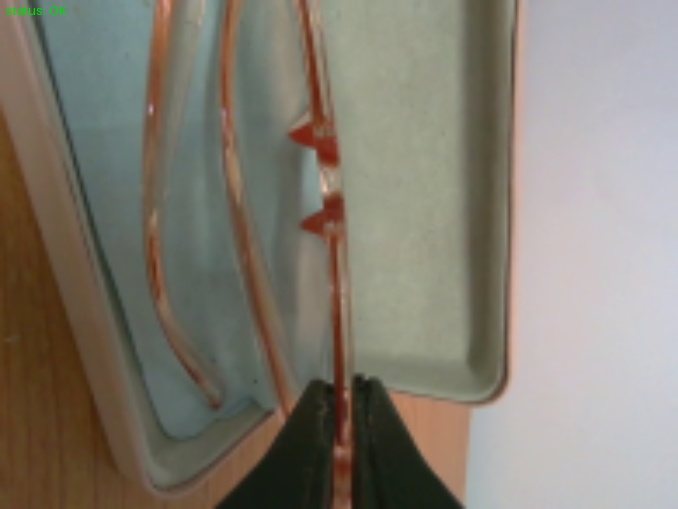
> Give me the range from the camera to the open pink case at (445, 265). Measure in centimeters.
From where the picture was taken, the open pink case at (445, 265) is about 13.2 cm away.
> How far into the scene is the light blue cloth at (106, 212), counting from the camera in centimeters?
Seen from the camera, the light blue cloth at (106, 212) lies at a depth of 9.7 cm.
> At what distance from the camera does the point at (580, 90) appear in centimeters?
The range from the camera to the point at (580, 90) is 40.6 cm.
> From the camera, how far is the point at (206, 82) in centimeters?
From the lens, the point at (206, 82) is about 11.2 cm away.
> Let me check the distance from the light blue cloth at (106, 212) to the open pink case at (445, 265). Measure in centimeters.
The direct distance between the light blue cloth at (106, 212) and the open pink case at (445, 265) works out to 9.6 cm.
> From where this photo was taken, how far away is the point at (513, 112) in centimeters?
By my estimate, the point at (513, 112) is 10.2 cm from the camera.
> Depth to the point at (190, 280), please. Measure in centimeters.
The point at (190, 280) lies at roughly 11.7 cm from the camera.
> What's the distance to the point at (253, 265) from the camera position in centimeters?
From the lens, the point at (253, 265) is about 13.1 cm away.
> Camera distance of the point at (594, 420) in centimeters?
The point at (594, 420) sits 42.1 cm from the camera.
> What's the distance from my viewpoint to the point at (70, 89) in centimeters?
The camera sees the point at (70, 89) at a depth of 8.8 cm.
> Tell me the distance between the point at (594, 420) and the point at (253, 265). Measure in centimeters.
The real-world distance between the point at (594, 420) and the point at (253, 265) is approximately 44.3 cm.
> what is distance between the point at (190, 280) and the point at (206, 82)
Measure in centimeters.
Between the point at (190, 280) and the point at (206, 82), the distance is 5.5 cm.
